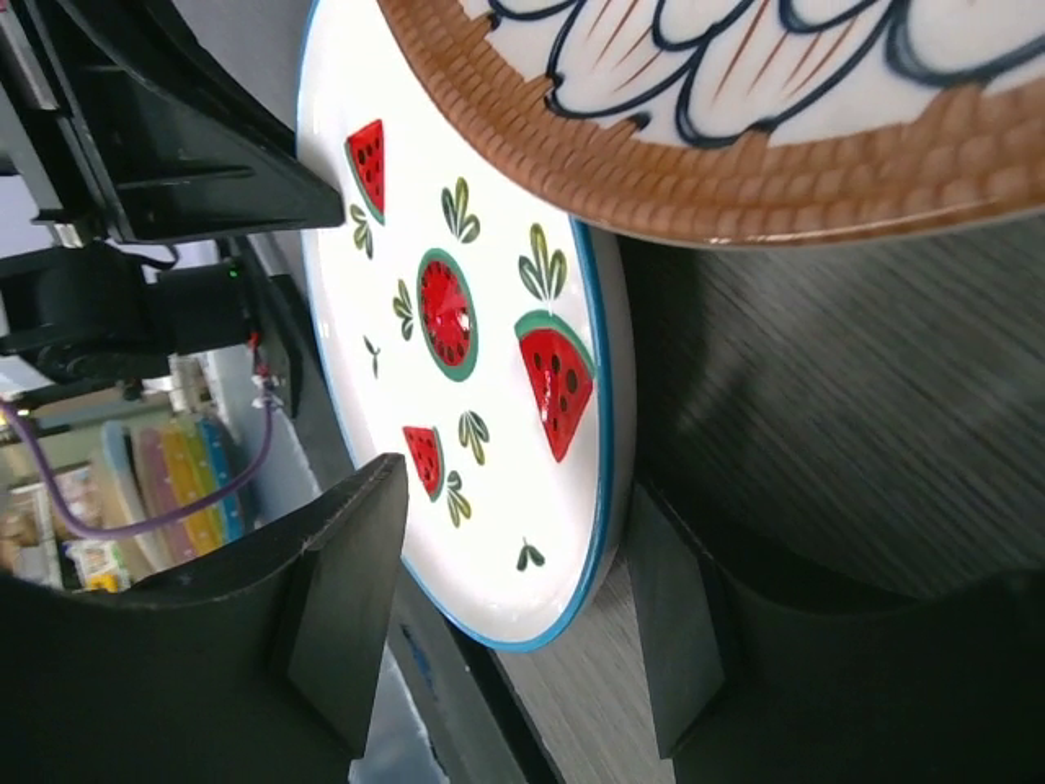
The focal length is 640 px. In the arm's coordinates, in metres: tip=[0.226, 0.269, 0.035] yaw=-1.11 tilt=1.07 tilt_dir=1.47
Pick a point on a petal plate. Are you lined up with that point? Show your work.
Petal plate: pixel (686, 147)
Where the gripper would land, going straight down: (573, 449)
Error right in the image ≈ 0.048 m
Error up in the image ≈ 0.071 m
Image right, in the arm's axes = (cos(yaw), sin(yaw)) = (cos(-1.11), sin(-1.11)) = (0.445, -0.896)
Image up, in the arm's axes = (-sin(yaw), cos(yaw)) = (0.896, 0.445)
Move = error right × image right + error up × image up = 0.048 × (0.445, -0.896) + 0.071 × (0.896, 0.445) = (0.085, -0.011) m
Target = tip + move = (0.226, 0.269) + (0.085, -0.011) = (0.311, 0.258) m
Length of the move = √(0.085² + (-0.011)²) = 0.086 m
Lined up (within 0.02 m)? 0.086 ≥ 0.02, so no
